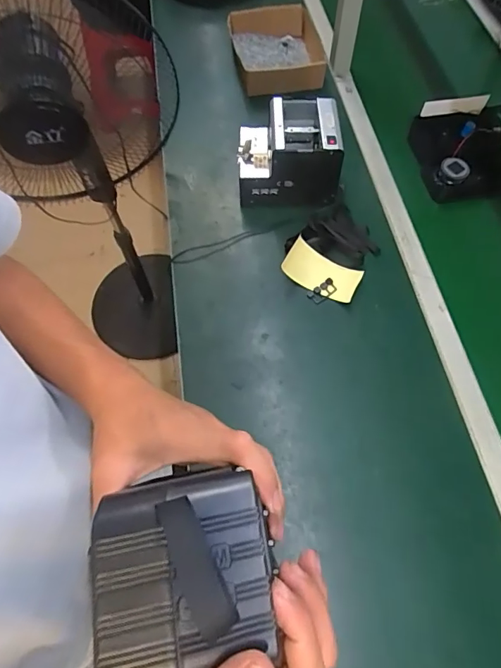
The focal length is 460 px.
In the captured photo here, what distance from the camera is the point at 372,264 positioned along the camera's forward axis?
0.772 metres

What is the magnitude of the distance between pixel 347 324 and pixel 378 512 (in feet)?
0.870

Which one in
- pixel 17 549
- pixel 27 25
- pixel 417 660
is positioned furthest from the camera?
pixel 27 25

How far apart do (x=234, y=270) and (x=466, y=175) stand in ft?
1.530

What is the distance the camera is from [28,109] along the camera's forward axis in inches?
24.81

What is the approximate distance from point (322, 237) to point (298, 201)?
0.082 metres

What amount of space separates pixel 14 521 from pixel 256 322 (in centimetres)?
50.1

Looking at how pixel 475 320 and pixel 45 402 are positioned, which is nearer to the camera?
pixel 45 402

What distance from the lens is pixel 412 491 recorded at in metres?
0.654

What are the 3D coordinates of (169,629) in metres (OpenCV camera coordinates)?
(-0.037, 0.136, 0.249)

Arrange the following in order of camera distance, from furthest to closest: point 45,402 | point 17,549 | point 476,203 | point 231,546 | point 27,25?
point 476,203, point 27,25, point 45,402, point 17,549, point 231,546

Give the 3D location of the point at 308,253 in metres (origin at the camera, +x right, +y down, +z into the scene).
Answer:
(0.101, -0.145, 0.760)

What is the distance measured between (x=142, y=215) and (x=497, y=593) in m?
1.546

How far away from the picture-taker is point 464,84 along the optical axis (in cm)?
103.1

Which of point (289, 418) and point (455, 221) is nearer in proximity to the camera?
point (289, 418)

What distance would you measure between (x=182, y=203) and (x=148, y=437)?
0.600 metres

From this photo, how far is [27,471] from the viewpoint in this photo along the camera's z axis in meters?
0.322

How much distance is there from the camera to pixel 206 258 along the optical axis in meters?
0.787

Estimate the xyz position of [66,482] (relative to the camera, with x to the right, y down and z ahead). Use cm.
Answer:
(-12.5, 9.6, 34.6)

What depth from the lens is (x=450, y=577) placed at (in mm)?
621

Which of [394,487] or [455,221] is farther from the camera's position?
[455,221]

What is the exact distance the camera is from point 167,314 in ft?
5.415

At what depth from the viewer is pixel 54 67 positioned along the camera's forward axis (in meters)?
0.683
